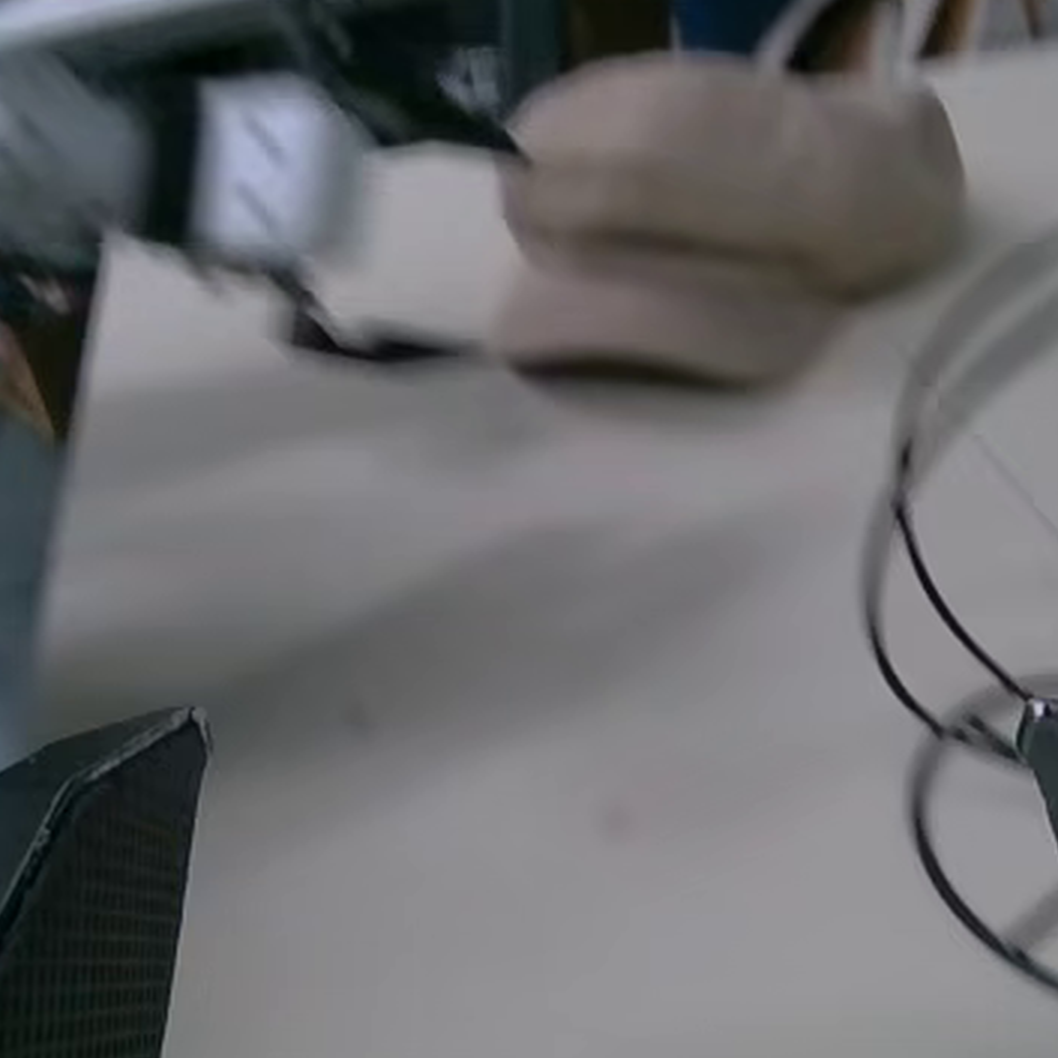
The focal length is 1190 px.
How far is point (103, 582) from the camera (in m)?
0.48
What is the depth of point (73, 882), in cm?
7.0
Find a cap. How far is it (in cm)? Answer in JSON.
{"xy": [708, 202], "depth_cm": 50.7}
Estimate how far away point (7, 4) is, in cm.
113.8
